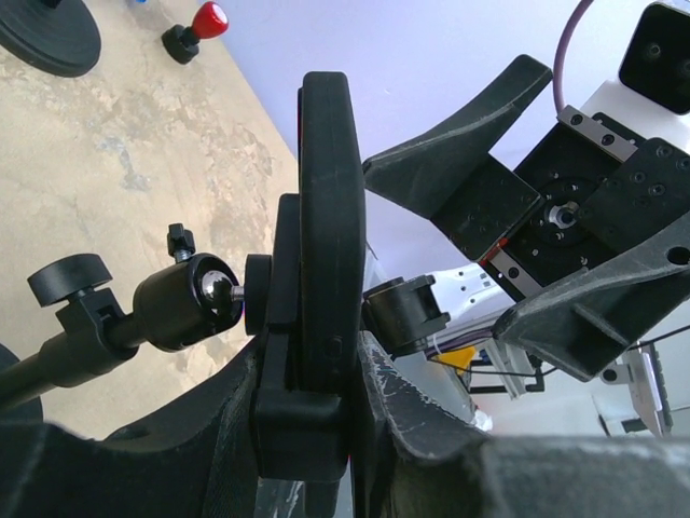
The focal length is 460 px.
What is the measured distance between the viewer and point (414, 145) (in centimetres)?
21.9

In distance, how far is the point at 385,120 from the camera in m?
0.74

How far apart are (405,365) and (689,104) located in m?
0.64

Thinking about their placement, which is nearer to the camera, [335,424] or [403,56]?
[335,424]

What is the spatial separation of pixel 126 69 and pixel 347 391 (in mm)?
482

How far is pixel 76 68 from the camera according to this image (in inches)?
15.54

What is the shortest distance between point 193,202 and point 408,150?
32.6cm

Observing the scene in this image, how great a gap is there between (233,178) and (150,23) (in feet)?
0.66

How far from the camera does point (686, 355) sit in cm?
258.7

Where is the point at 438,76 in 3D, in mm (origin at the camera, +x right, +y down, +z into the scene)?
(140, -275, 699)

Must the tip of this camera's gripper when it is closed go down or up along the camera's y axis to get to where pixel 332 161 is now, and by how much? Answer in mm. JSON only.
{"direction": "up", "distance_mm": 47}

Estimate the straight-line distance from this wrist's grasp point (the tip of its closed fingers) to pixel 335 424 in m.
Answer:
0.05

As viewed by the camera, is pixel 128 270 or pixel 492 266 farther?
pixel 128 270

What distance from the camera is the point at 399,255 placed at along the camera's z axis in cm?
87.8

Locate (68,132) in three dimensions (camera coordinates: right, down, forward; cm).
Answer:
(-22.7, -10.4, 37.6)

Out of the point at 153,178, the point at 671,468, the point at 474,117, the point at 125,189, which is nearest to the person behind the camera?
the point at 671,468

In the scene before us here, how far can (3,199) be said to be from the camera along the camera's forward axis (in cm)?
30.7

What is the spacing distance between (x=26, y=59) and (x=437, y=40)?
1.719 ft

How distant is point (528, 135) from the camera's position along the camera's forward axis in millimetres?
715

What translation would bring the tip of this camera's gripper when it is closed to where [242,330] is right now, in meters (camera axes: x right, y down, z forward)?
(-0.096, 0.047, 0.322)

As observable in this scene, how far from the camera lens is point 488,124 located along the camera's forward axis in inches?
9.28

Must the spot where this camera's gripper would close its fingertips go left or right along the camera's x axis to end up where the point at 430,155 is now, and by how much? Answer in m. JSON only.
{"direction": "right", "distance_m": 0.051}

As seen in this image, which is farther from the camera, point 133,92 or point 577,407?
point 577,407

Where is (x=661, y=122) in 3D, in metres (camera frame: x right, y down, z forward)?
(0.154, -0.066, 0.225)

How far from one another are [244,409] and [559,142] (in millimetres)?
224

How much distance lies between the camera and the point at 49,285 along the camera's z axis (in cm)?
15.8

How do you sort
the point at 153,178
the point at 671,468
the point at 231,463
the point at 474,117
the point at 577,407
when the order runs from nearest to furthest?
the point at 671,468, the point at 231,463, the point at 474,117, the point at 153,178, the point at 577,407
